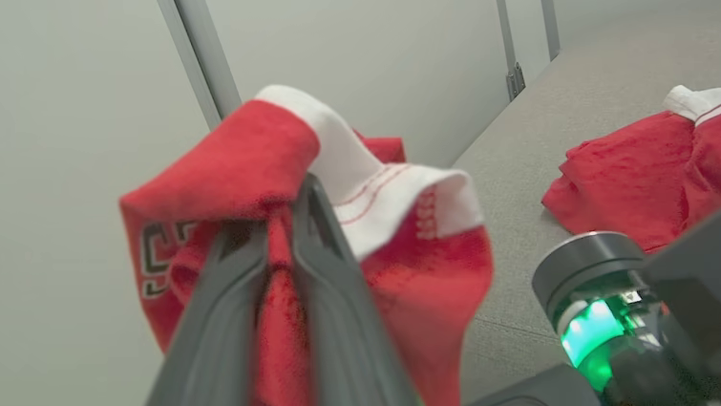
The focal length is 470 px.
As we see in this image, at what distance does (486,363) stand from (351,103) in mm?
607

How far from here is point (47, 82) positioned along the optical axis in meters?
0.487

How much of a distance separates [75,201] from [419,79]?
83.8 cm

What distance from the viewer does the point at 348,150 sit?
0.340ft

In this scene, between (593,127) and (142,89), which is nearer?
(142,89)

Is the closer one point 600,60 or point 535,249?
point 535,249

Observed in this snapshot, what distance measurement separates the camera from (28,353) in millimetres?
500

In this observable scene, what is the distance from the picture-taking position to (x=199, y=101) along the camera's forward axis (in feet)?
2.157

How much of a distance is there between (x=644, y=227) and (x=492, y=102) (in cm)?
111.2

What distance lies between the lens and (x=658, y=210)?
428mm

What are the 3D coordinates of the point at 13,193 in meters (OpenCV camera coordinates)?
(-0.386, -0.008, 0.471)

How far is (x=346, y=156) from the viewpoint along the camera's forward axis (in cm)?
10.4

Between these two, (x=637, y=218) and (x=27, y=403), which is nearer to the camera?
(x=637, y=218)

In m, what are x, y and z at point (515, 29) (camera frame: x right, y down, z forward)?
(0.492, -0.554, 1.512)

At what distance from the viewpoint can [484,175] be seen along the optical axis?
0.651 meters

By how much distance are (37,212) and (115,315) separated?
0.170 meters

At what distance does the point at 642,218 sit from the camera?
1.418ft

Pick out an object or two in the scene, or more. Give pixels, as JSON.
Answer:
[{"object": "cloth", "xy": [253, 180]}]
